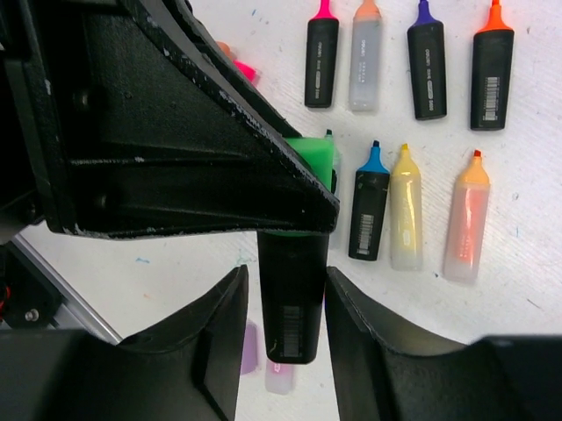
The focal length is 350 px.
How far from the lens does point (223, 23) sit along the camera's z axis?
33.6 centimetres

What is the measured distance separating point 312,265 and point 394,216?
169mm

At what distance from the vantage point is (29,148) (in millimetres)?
83

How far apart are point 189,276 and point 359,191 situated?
18.6cm

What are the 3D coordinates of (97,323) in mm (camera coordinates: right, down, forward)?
(-206, 116, 368)

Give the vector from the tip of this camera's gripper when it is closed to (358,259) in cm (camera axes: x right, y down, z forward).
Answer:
(6.0, 1.8, 13.7)

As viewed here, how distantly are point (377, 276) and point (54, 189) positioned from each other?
0.252m

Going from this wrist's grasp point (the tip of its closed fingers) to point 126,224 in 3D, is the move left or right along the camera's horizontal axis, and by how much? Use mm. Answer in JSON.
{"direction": "left", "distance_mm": 46}

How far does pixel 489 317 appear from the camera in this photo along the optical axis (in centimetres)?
26.8

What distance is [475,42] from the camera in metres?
0.264

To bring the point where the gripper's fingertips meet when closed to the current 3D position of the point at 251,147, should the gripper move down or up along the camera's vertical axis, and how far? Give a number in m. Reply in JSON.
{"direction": "up", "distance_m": 0.037}

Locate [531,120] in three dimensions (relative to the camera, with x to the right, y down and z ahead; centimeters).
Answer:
(18.7, -7.3, 26.2)

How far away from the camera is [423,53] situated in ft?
0.888

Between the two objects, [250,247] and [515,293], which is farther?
[250,247]

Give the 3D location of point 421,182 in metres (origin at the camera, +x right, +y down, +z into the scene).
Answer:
(0.110, -0.027, 0.284)

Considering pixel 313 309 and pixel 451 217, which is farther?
pixel 451 217

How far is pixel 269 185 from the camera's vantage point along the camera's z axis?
0.333ft

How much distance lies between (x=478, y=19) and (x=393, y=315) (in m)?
0.287

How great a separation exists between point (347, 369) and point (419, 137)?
0.239 meters

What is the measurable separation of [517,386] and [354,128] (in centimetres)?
28.6

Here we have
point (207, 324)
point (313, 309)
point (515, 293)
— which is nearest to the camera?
point (207, 324)

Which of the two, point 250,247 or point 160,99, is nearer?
point 160,99

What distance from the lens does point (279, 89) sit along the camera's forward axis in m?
0.319

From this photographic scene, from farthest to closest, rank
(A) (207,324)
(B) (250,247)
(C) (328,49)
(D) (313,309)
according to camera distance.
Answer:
(B) (250,247) → (C) (328,49) → (D) (313,309) → (A) (207,324)

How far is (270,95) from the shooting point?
32.1 cm

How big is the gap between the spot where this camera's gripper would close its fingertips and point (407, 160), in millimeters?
173

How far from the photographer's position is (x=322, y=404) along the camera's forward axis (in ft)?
0.996
